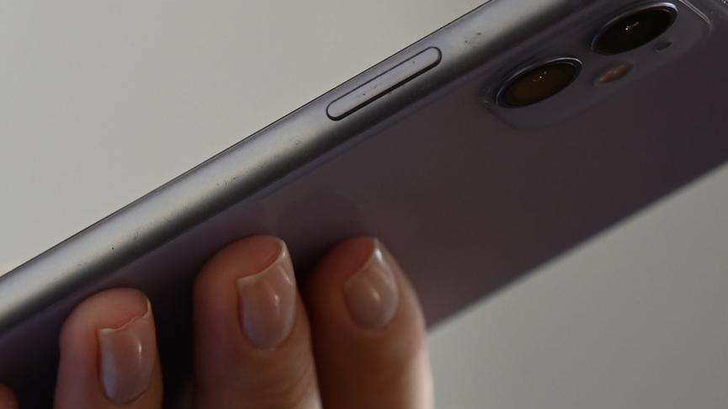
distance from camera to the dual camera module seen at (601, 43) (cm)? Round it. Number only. 29
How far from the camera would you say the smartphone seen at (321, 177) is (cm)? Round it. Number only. 30
